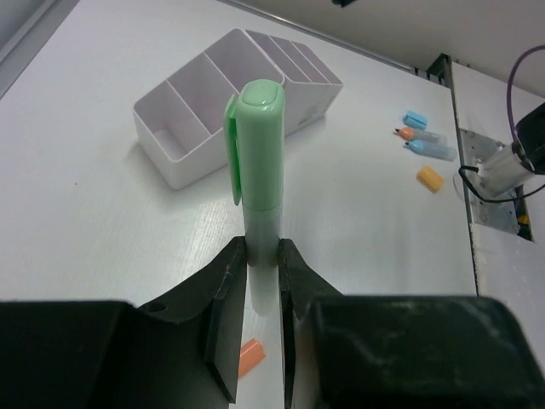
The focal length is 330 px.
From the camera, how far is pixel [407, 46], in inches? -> 28.8 inches
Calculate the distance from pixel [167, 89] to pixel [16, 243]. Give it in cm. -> 23.4 centimeters
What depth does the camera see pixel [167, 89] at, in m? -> 0.387 meters
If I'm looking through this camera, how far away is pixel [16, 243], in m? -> 0.349 meters
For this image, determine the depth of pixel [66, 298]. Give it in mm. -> 340 millimeters
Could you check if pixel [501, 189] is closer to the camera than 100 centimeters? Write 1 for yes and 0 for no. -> 1
